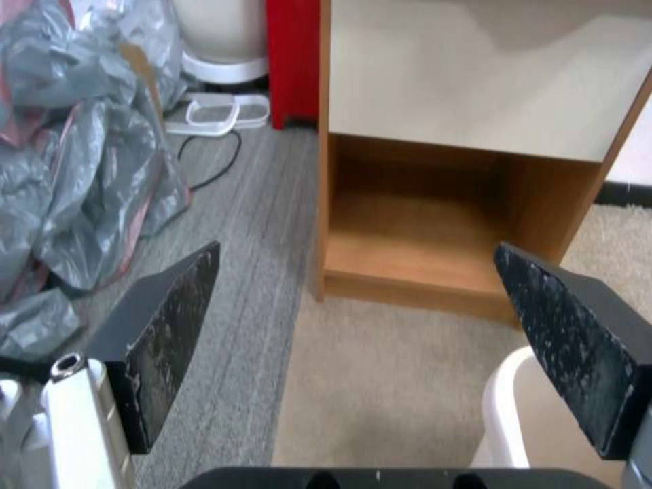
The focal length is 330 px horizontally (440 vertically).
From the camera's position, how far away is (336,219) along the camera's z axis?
26.38 inches

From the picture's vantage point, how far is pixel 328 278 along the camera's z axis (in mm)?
620

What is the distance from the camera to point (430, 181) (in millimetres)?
755

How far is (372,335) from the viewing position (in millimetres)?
598

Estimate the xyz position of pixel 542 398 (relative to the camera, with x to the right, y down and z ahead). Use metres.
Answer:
(0.195, 0.105, 0.295)

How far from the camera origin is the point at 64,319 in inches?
20.42

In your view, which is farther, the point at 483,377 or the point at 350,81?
the point at 483,377

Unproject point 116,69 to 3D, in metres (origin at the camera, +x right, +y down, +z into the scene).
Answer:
(-0.418, -0.260, 0.655)

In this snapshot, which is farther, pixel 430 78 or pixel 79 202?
pixel 79 202

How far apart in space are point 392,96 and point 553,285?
0.36 meters

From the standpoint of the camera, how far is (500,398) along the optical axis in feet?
0.82

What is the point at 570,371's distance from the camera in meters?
0.08

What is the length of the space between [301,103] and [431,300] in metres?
0.59

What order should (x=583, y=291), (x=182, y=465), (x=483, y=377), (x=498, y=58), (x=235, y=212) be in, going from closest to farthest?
1. (x=583, y=291)
2. (x=498, y=58)
3. (x=182, y=465)
4. (x=483, y=377)
5. (x=235, y=212)

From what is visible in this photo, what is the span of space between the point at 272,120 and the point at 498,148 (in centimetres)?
71.5

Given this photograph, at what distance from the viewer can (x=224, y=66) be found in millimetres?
1041

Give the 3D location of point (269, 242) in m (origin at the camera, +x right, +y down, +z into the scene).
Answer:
(-0.125, -0.002, 0.734)

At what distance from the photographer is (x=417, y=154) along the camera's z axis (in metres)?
0.79

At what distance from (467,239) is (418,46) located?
35.9cm

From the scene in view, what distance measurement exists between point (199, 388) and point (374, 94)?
428mm

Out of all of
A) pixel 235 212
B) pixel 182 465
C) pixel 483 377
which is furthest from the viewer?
pixel 235 212

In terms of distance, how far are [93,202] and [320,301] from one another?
0.45 metres

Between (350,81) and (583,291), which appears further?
(350,81)
